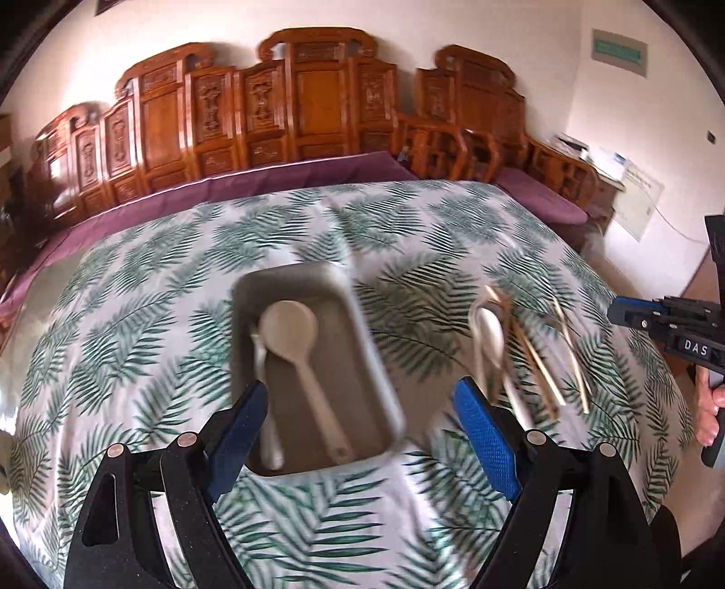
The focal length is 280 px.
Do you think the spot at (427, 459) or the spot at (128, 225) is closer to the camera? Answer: spot at (427, 459)
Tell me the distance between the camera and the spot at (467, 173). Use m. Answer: 0.726
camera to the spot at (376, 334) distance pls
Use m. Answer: 0.302
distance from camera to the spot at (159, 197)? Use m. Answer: 0.842
